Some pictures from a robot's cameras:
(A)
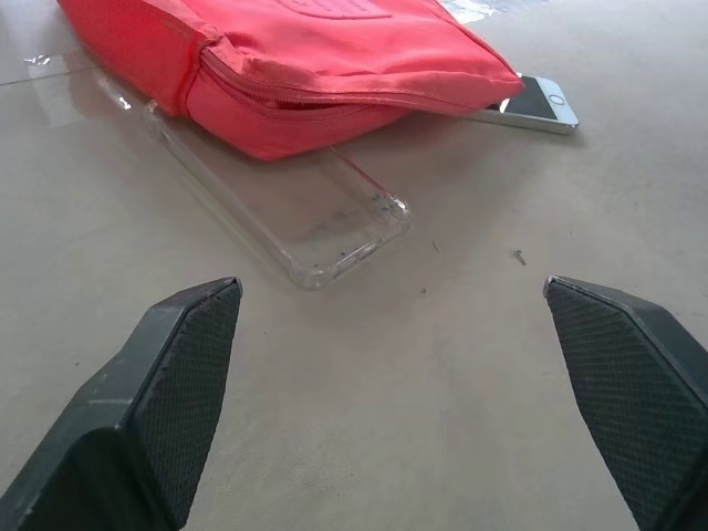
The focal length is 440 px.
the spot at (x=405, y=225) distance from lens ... 7.8 in.
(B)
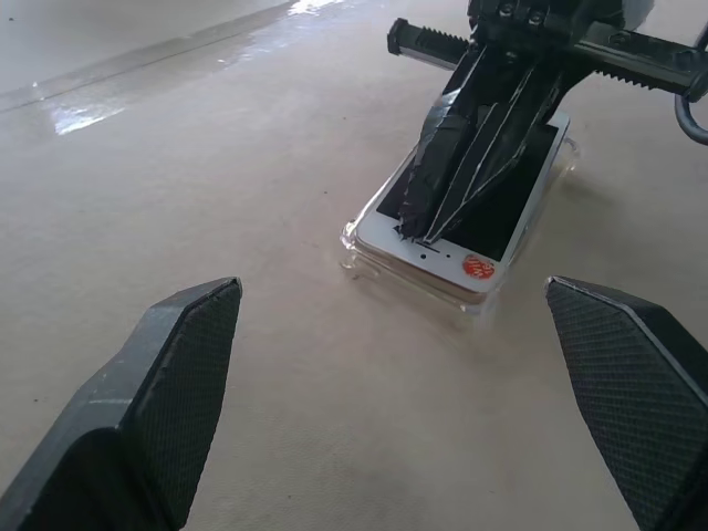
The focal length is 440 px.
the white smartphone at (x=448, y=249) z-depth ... 6.1 in.
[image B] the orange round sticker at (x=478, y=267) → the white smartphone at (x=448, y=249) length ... 0.5 in.
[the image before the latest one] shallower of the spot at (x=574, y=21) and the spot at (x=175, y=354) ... The spot at (x=175, y=354).
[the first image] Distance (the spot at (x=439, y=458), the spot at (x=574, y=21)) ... 16.6 in.
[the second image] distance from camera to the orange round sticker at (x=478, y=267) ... 6.0 in.
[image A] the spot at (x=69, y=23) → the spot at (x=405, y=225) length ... 9.6 in.
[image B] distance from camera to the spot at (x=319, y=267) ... 6.3 in.
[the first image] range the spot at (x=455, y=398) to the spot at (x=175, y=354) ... 4.1 in.
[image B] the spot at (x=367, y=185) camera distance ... 7.6 in.
